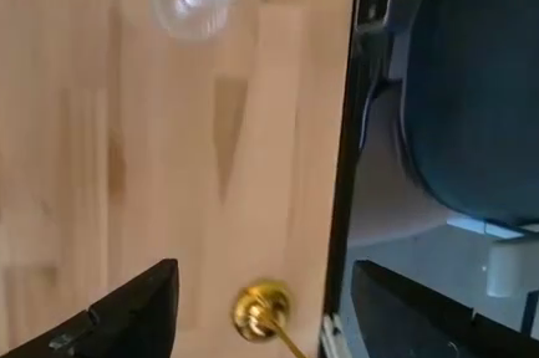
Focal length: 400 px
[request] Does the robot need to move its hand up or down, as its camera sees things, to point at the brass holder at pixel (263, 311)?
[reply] down
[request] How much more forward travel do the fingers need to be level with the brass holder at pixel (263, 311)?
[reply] 26.4 cm
